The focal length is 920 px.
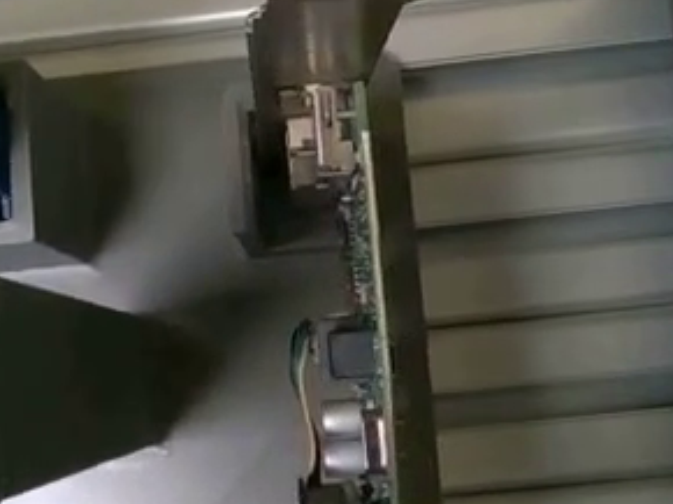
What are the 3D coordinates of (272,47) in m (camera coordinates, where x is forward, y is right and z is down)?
(0.121, -0.009, -0.027)

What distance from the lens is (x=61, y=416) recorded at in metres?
0.13

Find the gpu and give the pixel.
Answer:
[374, 300]

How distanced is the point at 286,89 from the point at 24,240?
73 millimetres

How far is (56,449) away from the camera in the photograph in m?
0.12

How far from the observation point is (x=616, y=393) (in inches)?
8.58

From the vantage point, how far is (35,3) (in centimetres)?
23.7

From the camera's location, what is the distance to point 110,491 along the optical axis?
0.21 metres

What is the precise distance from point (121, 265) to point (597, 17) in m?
0.13

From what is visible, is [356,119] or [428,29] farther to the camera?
[428,29]

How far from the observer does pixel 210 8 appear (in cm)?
23.5

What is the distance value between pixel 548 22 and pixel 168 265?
0.11 metres

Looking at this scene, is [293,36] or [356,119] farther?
[356,119]

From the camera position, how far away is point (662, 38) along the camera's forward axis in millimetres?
228

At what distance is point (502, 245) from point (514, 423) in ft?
0.14

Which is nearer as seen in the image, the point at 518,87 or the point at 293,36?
the point at 293,36

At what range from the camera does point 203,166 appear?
22.3 centimetres

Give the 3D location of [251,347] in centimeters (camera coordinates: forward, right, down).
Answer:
(21.7, -2.0, 2.3)
